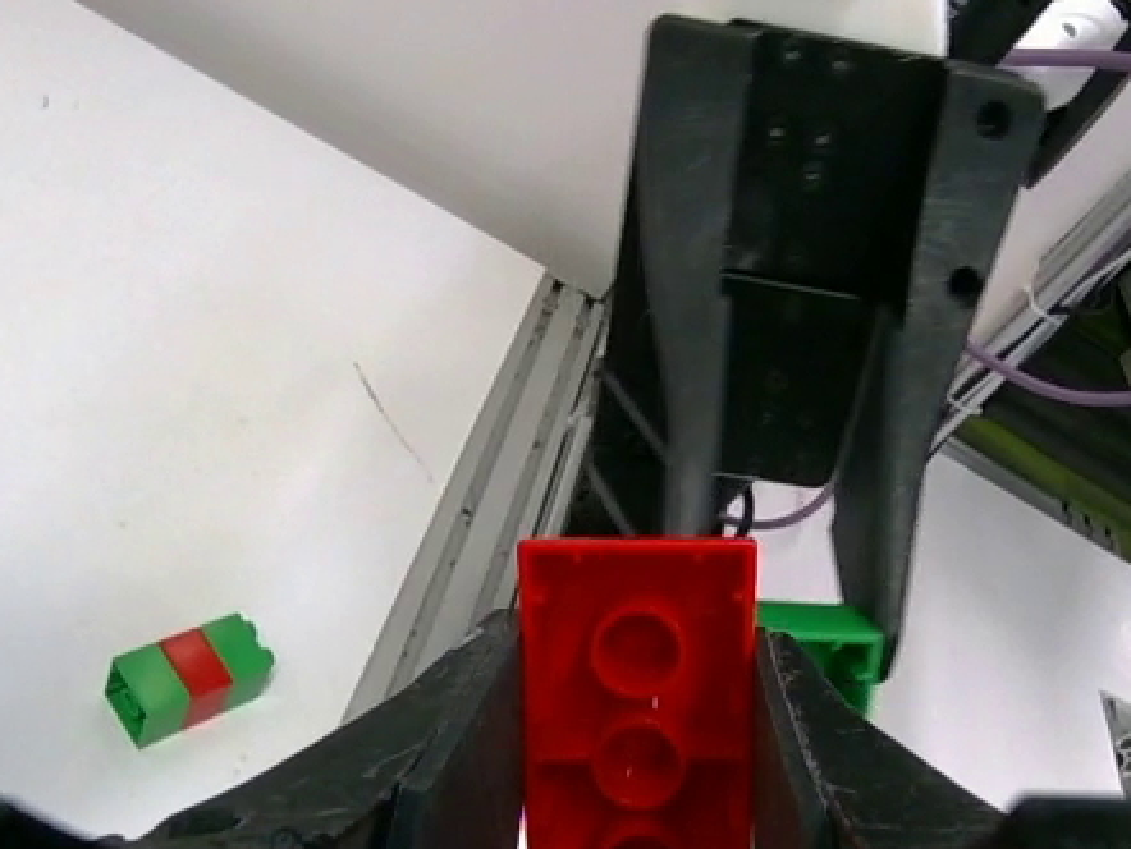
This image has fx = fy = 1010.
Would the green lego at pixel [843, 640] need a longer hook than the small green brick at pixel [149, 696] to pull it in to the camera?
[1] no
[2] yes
1
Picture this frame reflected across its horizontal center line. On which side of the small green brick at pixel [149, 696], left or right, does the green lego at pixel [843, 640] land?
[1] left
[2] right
2
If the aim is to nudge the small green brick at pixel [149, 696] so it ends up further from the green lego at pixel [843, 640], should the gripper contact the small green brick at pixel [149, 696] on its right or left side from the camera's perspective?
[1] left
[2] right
2
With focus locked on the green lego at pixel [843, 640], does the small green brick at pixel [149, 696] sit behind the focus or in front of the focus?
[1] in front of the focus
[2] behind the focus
2
